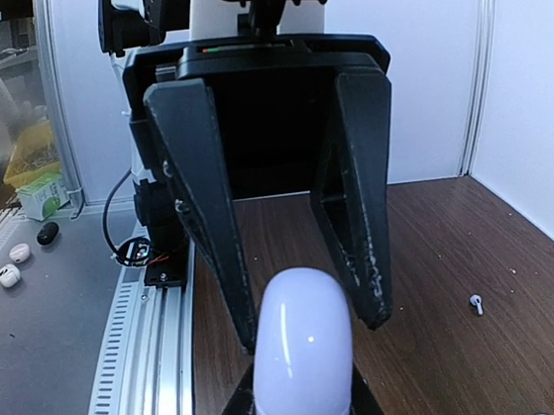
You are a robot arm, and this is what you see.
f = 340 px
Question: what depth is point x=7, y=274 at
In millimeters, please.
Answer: 466mm

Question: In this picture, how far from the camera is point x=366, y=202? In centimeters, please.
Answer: 9.1cm

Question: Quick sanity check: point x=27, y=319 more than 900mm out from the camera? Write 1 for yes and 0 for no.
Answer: 0

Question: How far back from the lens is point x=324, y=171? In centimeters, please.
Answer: 12.9cm

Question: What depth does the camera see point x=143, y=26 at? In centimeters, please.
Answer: 38.4cm

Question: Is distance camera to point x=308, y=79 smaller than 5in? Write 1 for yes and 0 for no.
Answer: 1

